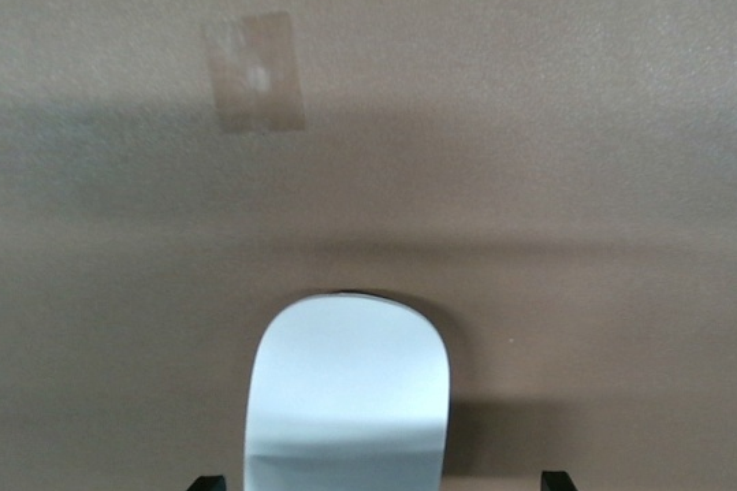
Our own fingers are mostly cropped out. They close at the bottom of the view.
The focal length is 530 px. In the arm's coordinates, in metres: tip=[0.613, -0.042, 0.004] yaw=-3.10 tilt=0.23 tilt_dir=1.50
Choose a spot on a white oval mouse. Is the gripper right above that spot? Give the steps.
White oval mouse: at (347, 415)
Spot straight below the gripper: (386, 483)
Offset right in the picture: about -0.010 m
Offset up in the picture: about 0.024 m
Picture right, in the arm's axes = (cos(yaw), sin(yaw)) = (cos(-3.10), sin(-3.10)) = (-0.999, -0.042)
Picture up, in the arm's axes = (-sin(yaw), cos(yaw)) = (0.042, -0.999)
Move = offset right * picture right + offset up * picture up = -0.010 * (-0.999, -0.042) + 0.024 * (0.042, -0.999) = (0.011, -0.024) m
New position = tip + move = (0.613, -0.042) + (0.011, -0.024) = (0.624, -0.066) m
Distance to move = sqrt(0.011^2 + (-0.024)^2) = 0.026 m
Lined up (within 0.02 m)? 0.026 >= 0.02, so no
